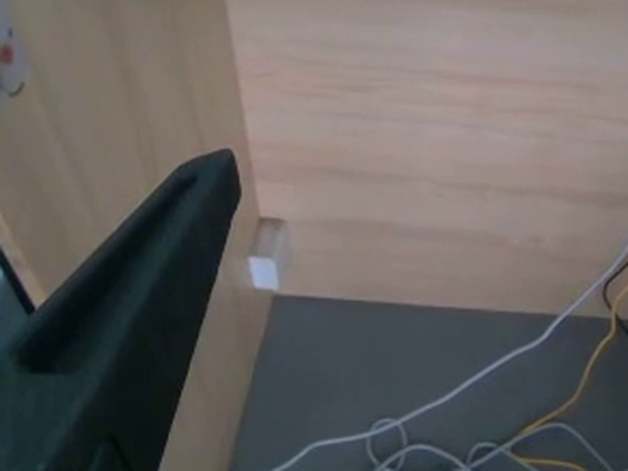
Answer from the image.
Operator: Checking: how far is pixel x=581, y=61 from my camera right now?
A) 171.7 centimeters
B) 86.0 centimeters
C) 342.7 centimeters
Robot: B
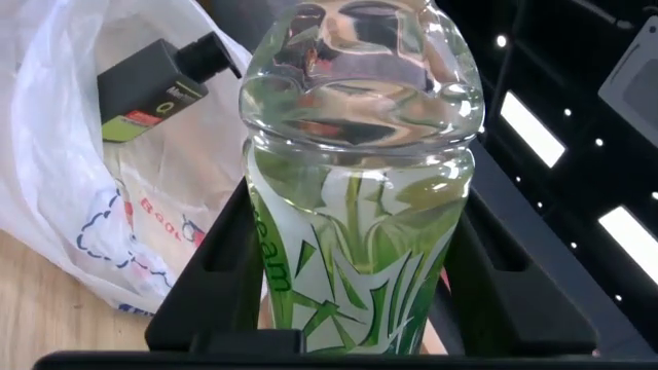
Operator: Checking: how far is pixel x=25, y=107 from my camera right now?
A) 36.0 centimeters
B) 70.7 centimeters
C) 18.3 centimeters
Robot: C
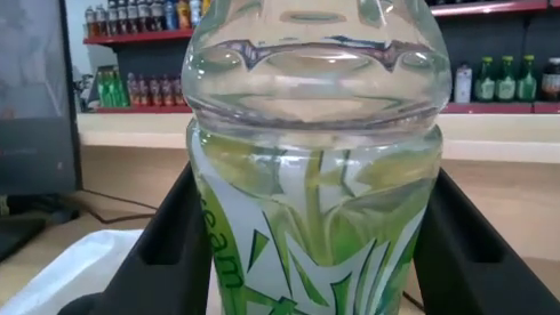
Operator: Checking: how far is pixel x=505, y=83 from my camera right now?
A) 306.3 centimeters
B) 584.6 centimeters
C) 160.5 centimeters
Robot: C
